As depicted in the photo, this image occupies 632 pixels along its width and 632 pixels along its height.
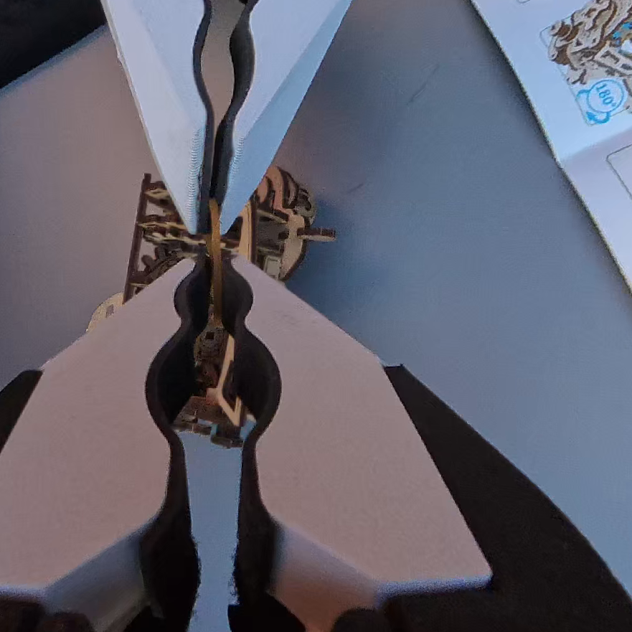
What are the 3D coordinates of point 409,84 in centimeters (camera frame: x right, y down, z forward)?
(3.6, -9.8, 25.4)

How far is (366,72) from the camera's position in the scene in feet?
0.849

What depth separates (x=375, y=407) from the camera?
0.298 ft

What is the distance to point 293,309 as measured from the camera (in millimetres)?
112

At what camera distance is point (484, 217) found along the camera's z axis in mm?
242

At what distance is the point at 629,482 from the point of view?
0.222 meters

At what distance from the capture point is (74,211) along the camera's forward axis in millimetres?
288

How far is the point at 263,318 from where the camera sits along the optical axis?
10.8 centimetres

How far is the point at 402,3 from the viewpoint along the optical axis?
0.847 feet

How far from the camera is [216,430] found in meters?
0.215
